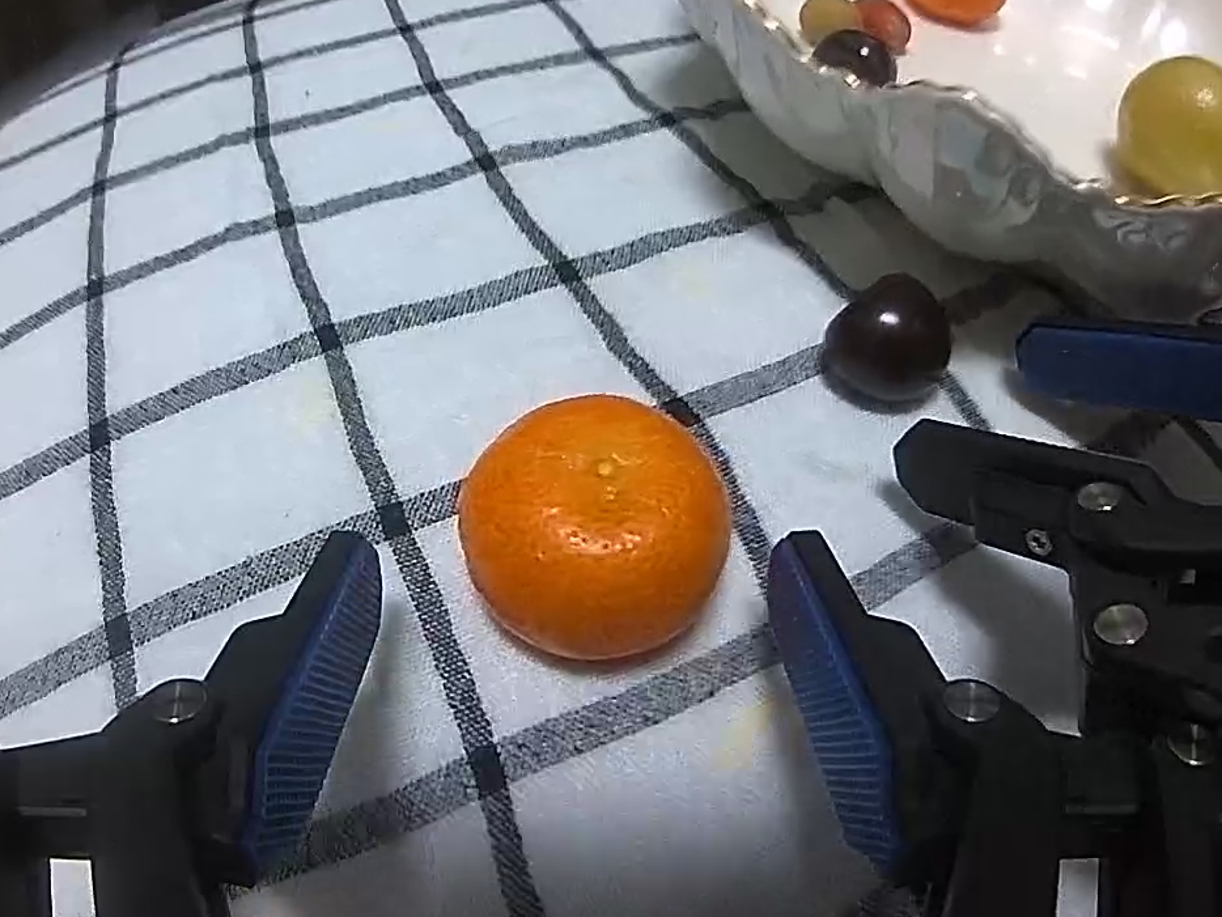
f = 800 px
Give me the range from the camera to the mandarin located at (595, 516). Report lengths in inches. about 4.6 inches
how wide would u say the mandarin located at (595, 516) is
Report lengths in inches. about 1.6 inches
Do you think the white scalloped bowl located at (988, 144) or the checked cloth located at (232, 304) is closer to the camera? the white scalloped bowl
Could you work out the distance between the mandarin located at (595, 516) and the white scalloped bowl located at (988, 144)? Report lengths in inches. about 3.9 inches
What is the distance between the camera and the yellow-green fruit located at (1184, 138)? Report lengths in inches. about 7.1 inches
